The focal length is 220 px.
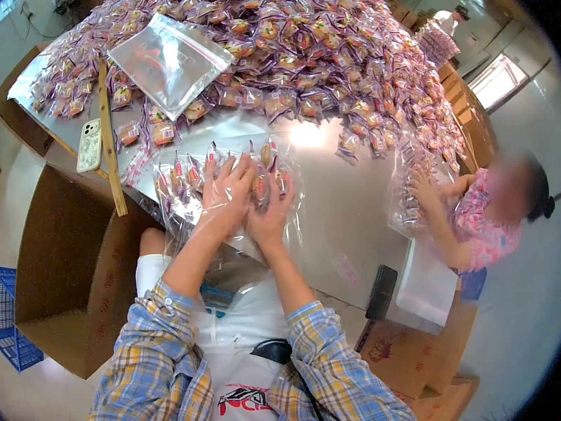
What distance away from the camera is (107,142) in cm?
39.3

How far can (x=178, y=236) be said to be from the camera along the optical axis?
0.391 m

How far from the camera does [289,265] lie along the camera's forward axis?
16.60 inches

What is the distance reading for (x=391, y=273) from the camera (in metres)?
0.568

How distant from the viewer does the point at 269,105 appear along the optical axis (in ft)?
1.788

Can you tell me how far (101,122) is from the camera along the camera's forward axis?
15.64 inches

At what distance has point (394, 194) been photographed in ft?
2.197

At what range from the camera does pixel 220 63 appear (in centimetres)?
42.0

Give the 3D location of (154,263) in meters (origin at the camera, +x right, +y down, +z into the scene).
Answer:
(-0.300, 0.129, 0.445)

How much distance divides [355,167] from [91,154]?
76.3 centimetres

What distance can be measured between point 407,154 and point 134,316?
0.919m

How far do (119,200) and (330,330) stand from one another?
510 millimetres

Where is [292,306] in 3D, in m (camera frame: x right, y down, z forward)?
(0.027, 0.186, 0.389)

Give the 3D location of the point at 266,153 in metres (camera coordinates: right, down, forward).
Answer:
(-0.030, -0.130, 0.479)

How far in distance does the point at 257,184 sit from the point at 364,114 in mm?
473

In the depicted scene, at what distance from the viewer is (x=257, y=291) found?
1.868 feet

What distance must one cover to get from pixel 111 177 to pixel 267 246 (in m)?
0.397
